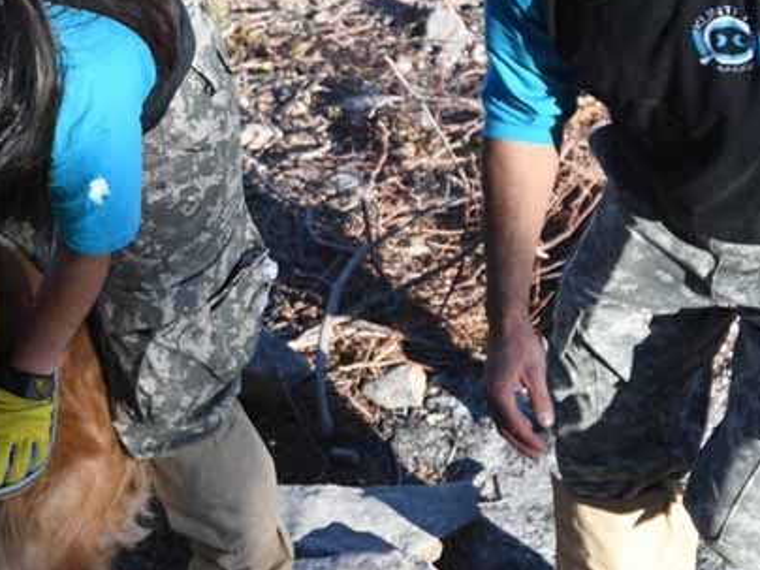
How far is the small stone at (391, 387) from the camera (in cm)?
509.0
